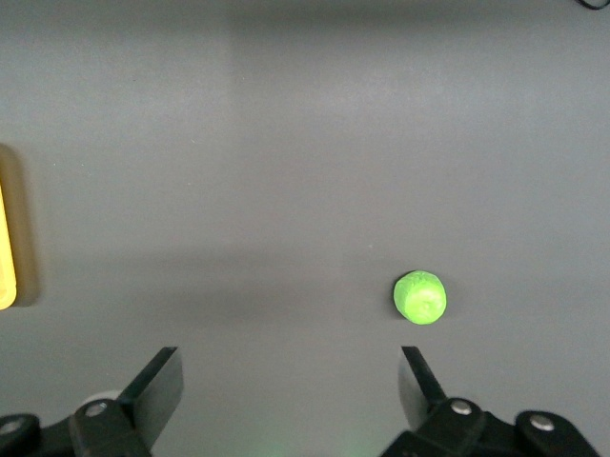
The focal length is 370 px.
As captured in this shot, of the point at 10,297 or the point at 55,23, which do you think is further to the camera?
the point at 10,297

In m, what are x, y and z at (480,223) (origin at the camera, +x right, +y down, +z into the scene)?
(0.262, -0.010, 0.556)

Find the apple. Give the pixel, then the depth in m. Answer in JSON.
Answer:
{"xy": [419, 296], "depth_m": 0.513}

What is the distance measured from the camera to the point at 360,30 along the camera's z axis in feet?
1.65

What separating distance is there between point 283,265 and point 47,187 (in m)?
0.38

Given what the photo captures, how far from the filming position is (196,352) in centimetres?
61.1

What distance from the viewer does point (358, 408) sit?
2.060 feet

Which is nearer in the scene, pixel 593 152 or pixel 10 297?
pixel 593 152

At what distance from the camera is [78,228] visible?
0.57 m

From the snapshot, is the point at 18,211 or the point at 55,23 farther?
the point at 18,211

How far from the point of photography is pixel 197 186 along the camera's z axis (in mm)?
552

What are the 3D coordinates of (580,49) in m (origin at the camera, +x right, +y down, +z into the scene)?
(0.376, -0.248, 0.502)

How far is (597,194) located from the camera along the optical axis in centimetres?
54.4

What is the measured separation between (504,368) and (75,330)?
715mm

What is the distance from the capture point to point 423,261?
0.57m

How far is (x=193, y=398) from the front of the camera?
62.9 cm

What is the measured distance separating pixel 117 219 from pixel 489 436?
58.3cm

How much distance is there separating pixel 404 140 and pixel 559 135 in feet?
0.73
